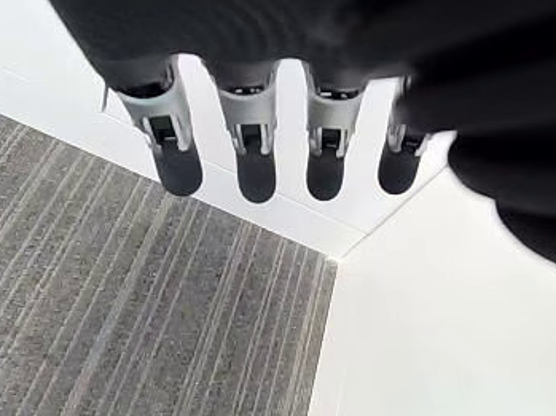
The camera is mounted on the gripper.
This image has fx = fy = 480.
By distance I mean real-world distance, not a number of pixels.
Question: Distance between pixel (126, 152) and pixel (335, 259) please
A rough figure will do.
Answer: 34 centimeters.

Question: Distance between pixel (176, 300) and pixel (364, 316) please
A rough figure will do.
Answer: 24 centimeters.

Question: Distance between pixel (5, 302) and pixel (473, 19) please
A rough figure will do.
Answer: 62 centimeters.

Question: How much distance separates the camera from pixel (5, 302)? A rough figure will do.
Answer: 58 centimeters.

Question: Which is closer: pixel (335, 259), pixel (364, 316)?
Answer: Pixel (364, 316).

